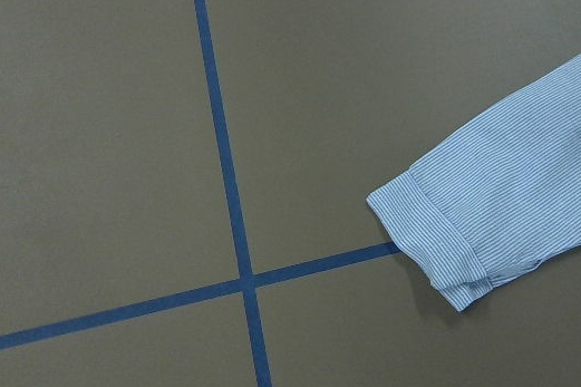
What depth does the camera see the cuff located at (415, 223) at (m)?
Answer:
0.412 meters.
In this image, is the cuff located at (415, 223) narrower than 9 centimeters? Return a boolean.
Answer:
True
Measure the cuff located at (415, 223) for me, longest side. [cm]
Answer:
11.3 centimeters.
